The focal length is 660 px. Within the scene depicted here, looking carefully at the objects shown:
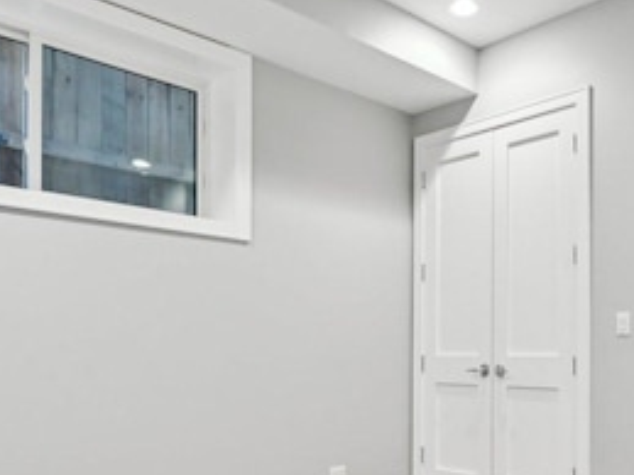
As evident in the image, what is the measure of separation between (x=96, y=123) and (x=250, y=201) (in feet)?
2.83

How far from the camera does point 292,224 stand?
4.29 metres

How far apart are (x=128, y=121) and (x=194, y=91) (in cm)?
46

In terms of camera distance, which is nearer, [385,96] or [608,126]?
[608,126]

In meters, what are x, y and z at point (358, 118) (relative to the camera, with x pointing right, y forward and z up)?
(0.33, 4.73, 0.79)

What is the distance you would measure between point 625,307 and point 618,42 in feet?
4.93

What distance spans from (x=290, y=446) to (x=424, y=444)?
103 cm

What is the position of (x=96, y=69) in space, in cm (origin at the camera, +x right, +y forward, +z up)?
(-109, 395, 84)

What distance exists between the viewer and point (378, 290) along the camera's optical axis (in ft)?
15.1

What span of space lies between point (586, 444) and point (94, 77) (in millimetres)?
3335

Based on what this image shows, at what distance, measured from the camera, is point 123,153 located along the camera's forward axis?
3998 mm

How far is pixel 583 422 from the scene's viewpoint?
3476 mm

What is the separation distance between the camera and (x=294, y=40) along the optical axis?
158 inches

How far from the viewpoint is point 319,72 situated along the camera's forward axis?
4.44 metres

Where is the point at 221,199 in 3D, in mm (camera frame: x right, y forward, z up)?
(-514, 4161, 194)

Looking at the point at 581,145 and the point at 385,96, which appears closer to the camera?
the point at 581,145

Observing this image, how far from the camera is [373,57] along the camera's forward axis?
411cm

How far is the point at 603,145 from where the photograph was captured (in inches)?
144

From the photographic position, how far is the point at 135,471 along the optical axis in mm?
3482

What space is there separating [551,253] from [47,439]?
2846mm
